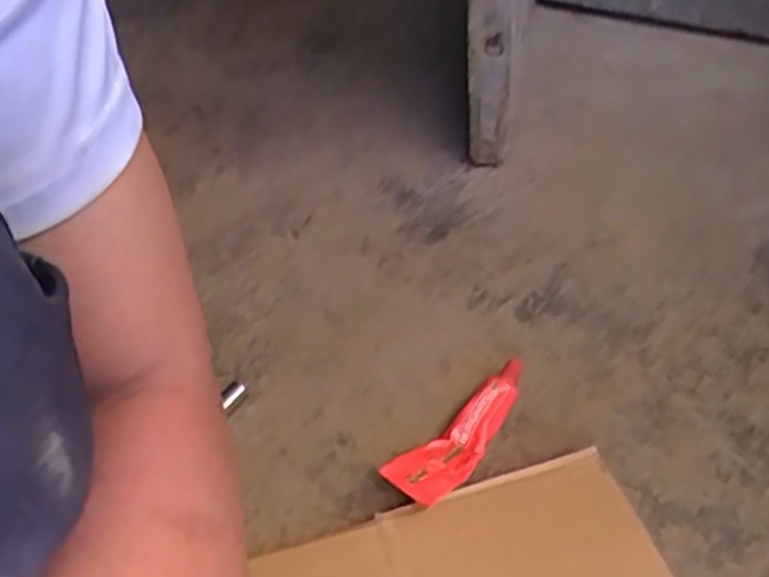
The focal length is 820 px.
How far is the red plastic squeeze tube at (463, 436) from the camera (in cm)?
57.5
